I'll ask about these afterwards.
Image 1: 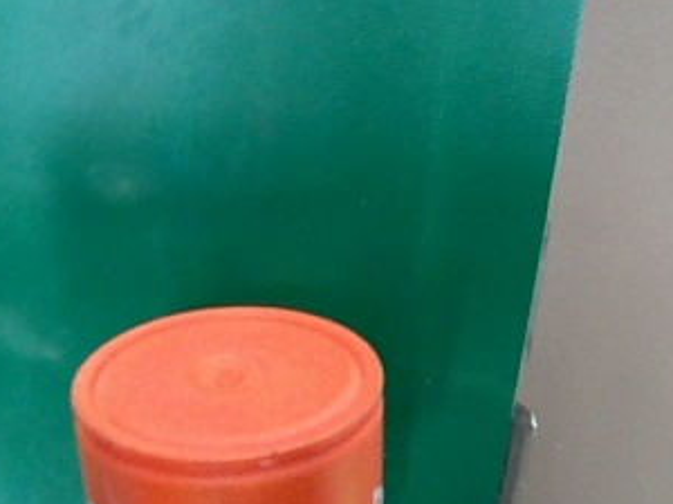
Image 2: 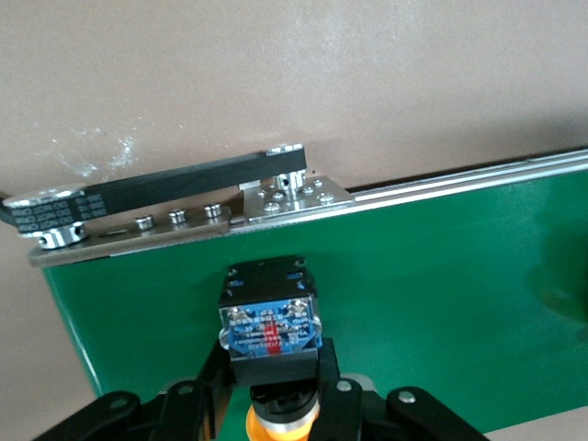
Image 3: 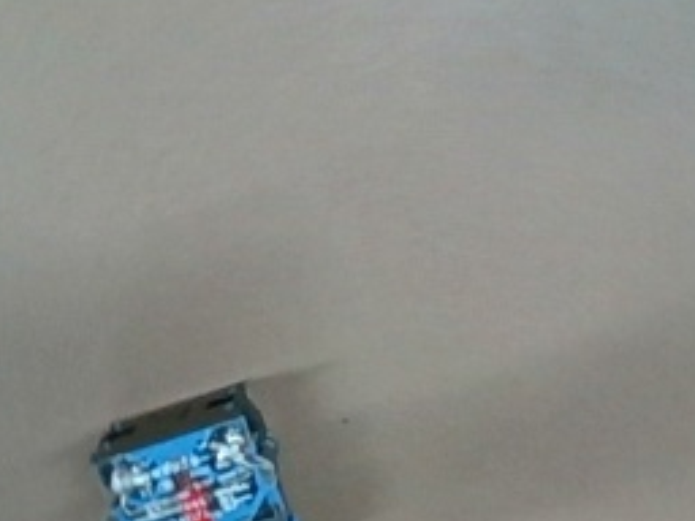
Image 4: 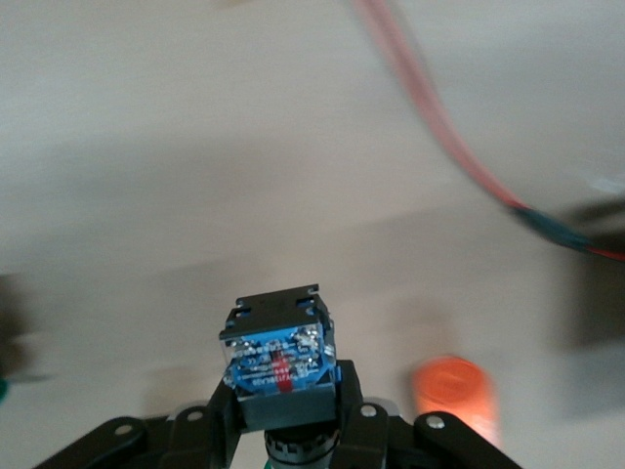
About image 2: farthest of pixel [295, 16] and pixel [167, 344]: Pixel [295, 16].
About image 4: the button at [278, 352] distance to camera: 4.7 inches.
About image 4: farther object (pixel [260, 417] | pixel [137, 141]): Pixel [137, 141].
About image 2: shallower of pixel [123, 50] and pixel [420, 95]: Pixel [123, 50].
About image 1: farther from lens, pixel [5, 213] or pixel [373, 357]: Pixel [5, 213].
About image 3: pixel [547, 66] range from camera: 9.2 inches.
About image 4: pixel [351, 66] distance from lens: 7.8 inches.
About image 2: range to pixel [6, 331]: 8.5 inches.
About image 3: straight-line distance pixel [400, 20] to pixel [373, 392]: 3.2 inches.
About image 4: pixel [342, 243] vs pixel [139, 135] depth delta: 1.3 inches.
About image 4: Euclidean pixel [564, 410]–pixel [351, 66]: 12.3 inches.
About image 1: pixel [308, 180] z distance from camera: 7.3 inches.
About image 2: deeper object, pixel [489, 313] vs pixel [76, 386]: Pixel [76, 386].
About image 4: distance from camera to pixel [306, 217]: 8.9 inches.
